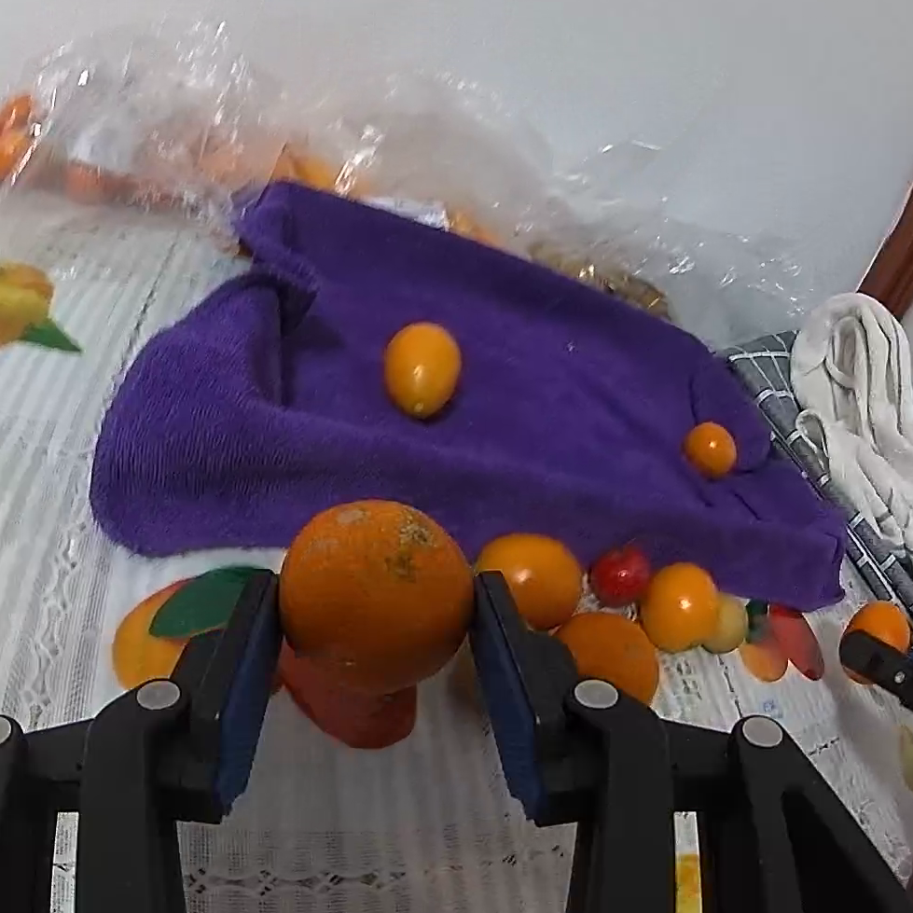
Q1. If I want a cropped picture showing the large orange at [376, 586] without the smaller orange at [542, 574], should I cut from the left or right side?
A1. right

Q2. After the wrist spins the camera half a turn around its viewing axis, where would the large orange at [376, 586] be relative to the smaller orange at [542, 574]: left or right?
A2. right

